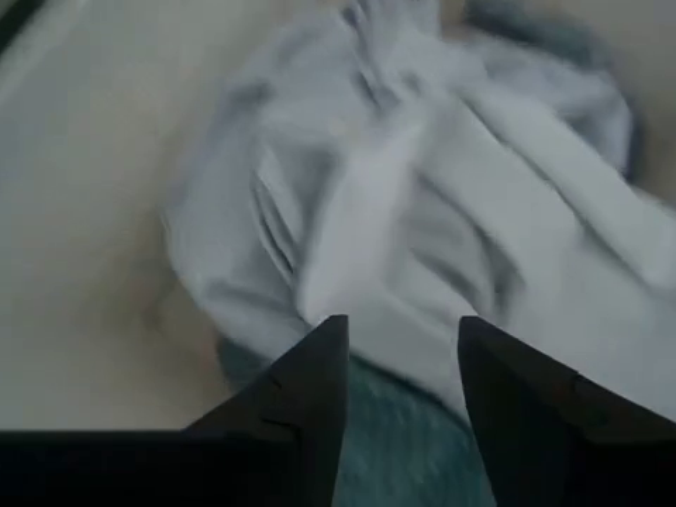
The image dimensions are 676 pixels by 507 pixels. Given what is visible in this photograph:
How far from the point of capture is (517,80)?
0.225 m

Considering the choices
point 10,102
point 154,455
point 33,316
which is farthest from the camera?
point 33,316

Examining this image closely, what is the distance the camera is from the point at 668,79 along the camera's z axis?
0.282 meters

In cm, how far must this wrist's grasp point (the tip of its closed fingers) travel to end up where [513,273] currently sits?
9.7

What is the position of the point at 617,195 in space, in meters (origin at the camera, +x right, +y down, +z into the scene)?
(0.124, -0.026, 0.194)

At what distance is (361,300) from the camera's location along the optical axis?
0.186 meters

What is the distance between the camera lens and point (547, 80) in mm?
232

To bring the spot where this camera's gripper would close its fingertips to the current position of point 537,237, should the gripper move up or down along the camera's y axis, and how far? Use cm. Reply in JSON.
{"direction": "up", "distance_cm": 2.7}

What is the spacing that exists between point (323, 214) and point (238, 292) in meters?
0.055

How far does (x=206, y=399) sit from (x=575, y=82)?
267mm

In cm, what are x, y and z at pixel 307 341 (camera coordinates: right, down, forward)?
(-0.6, 1.7, 8.8)

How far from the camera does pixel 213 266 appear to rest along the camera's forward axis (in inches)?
8.18

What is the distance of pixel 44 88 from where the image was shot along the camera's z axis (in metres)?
0.173

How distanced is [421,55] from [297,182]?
0.093m

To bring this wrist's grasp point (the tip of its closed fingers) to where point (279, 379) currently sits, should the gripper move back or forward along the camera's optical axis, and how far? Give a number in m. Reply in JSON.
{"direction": "back", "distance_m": 0.036}

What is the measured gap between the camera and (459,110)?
0.202 m

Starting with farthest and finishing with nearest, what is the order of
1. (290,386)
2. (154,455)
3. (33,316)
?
(33,316)
(290,386)
(154,455)

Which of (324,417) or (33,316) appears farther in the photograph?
(33,316)

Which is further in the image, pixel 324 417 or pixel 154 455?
pixel 324 417

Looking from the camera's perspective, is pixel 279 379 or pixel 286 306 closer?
pixel 279 379

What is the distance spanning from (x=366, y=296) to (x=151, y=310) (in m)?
0.158

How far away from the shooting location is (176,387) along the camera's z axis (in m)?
0.256

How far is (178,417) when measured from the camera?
0.236 metres

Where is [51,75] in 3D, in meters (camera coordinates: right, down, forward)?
(-0.105, -0.065, 0.172)

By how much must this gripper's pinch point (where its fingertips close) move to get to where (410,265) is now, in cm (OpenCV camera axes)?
(1.4, -1.5, 8.3)

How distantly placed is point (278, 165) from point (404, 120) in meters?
0.059

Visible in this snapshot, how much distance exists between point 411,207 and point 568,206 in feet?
0.233
